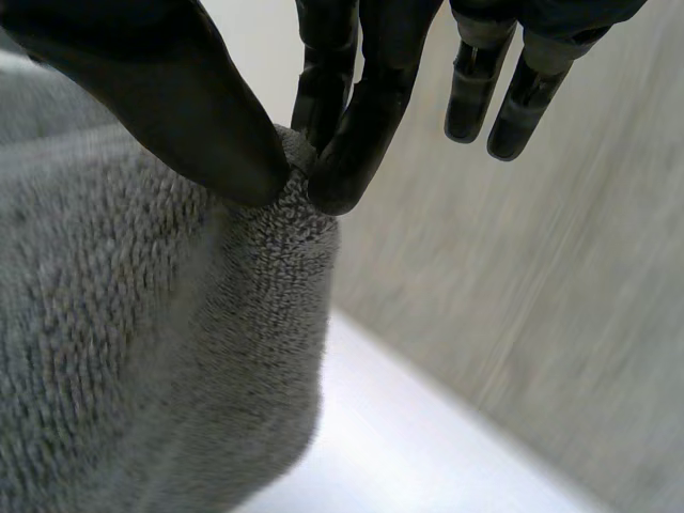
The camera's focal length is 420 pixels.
What's the extra depth of the spot at (605,372) beyond the spot at (314,485)? Use centimeters. Just the number.
Answer: 15.4
Tell me how far into the scene the spot at (377,487) sits, measured from the camera. Use centimeters. Just the number.
Answer: 39.9
Looking at this photo, is the spot at (374,285) or the spot at (679,235) farther from where the picture was taken?
Answer: spot at (374,285)
For this image, is the spot at (390,341) less than 200 centimetres away from the camera?
Answer: Yes.
Looking at this photo, what's the depth of the spot at (326,467)? Use centimeters. Just the number.
Answer: 39.9
